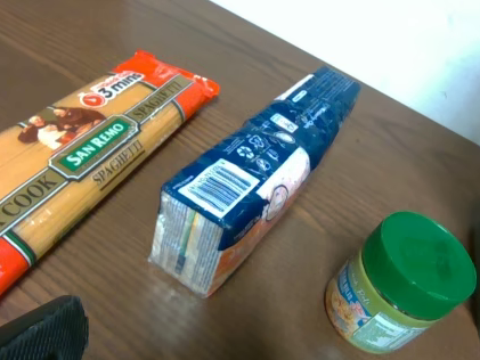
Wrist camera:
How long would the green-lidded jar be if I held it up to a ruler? Around 10.0 centimetres
